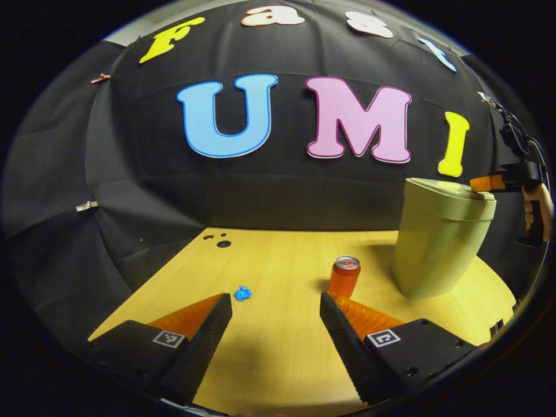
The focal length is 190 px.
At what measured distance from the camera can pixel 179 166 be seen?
23.28 inches

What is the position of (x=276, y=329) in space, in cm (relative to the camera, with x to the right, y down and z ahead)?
(0.0, 26.5, 28.9)

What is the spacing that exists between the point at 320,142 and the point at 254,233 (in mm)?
458

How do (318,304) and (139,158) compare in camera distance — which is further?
(139,158)

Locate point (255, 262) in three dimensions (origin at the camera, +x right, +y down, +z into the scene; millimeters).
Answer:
(-68, 183, 535)

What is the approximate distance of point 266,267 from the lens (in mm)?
504

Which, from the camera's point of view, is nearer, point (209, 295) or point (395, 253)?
point (209, 295)

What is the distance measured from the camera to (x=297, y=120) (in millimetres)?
502

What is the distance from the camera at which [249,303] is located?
361 mm

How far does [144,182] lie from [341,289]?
0.808m

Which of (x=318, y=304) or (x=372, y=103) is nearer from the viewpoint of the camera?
(x=318, y=304)

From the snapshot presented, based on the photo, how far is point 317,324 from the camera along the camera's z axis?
29.8cm

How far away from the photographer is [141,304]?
299 millimetres

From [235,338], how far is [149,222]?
25.57 inches

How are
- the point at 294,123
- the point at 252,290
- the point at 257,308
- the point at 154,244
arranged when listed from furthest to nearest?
the point at 154,244
the point at 294,123
the point at 252,290
the point at 257,308

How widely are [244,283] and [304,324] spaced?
20.2cm

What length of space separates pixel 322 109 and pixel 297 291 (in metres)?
0.572

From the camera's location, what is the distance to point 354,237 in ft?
2.205

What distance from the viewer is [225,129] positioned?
20.48 inches

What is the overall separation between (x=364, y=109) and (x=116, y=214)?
3.265 feet

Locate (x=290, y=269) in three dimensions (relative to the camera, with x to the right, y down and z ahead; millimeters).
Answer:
(36, 194, 498)

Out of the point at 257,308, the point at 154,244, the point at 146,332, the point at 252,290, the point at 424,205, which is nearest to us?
the point at 146,332

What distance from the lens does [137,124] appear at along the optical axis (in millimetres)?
495
